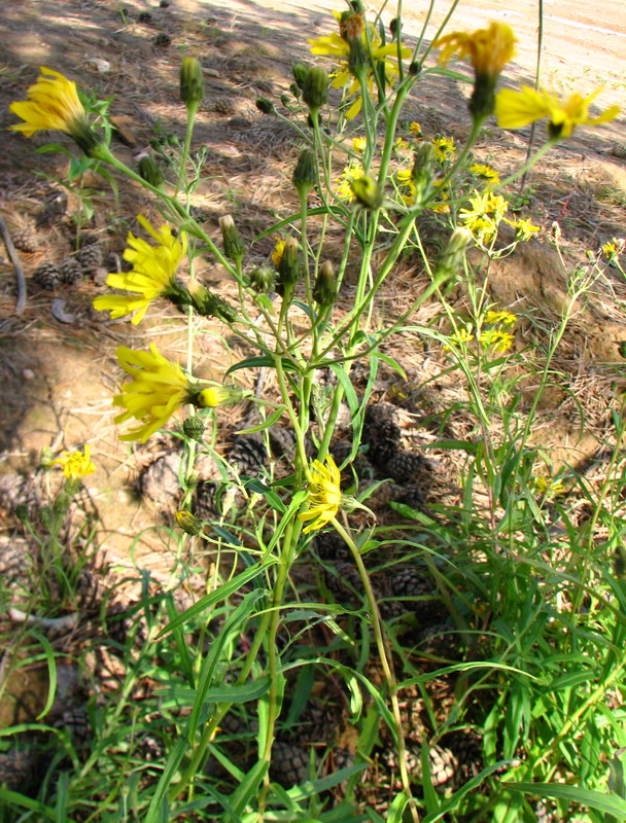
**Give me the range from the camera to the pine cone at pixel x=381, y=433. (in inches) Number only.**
17.2

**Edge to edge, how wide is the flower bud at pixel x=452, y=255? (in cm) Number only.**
0.7

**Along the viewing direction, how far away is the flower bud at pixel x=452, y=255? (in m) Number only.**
0.206

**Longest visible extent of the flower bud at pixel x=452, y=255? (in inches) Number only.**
0.7

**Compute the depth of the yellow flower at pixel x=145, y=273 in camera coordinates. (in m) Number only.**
0.213

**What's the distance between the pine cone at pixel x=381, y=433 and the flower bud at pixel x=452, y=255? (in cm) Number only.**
23.8

